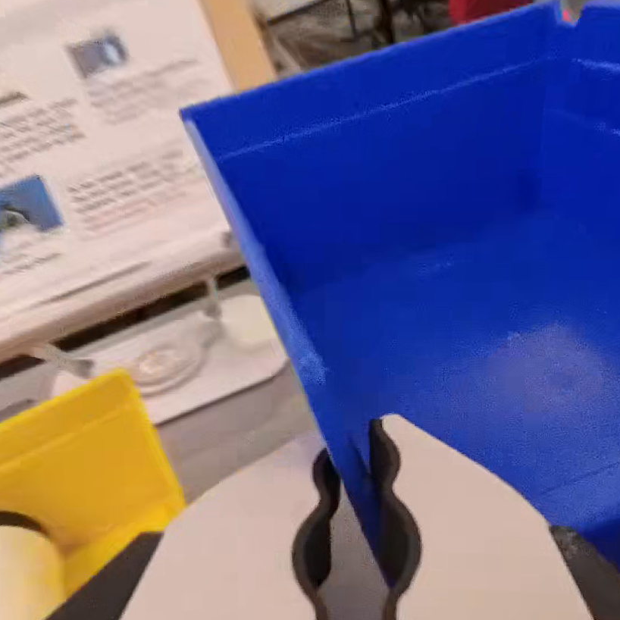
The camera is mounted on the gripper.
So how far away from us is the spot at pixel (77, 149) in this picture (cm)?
47.5cm, roughly.

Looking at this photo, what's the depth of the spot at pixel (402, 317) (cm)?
31.8cm or so.

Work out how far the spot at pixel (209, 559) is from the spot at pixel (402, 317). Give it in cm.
Approximately 24.5cm.

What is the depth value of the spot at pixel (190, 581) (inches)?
It's about 3.1in away.

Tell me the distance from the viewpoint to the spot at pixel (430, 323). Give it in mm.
307mm or so.

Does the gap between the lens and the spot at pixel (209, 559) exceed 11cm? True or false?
False.

